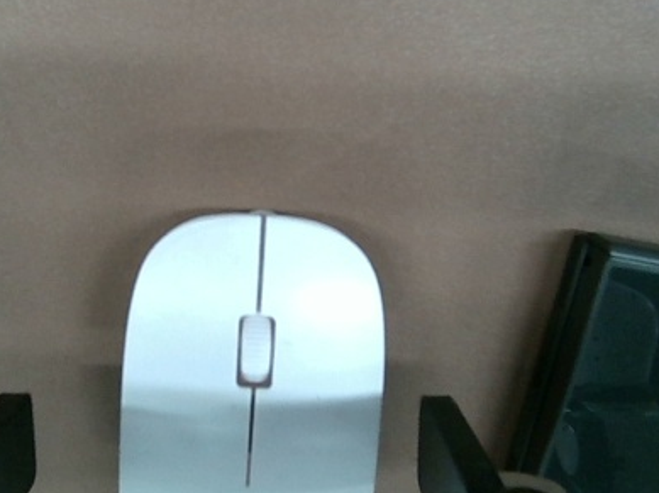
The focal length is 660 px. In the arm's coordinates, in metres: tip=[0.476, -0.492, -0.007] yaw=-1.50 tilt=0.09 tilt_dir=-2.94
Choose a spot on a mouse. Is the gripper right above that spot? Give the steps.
Mouse: pixel (253, 383)
Where the gripper would land: (226, 436)
Gap right in the picture ≈ 0.008 m
Gap up in the picture ≈ 0.027 m
Picture right, in the arm's axes = (cos(yaw), sin(yaw)) = (cos(-1.50), sin(-1.50)) = (0.071, -0.997)
Picture up, in the arm's axes = (-sin(yaw), cos(yaw)) = (0.997, 0.071)
Move = gap right × picture right + gap up × picture up = 0.008 × (0.071, -0.997) + 0.027 × (0.997, 0.071) = (0.027, -0.006) m
Target = tip + move = (0.476, -0.492) + (0.027, -0.006) = (0.503, -0.498) m
Distance to move = √(0.027² + (-0.006)²) = 0.028 m
Lined up (within 0.02 m)? 0.028 ≥ 0.02, so no
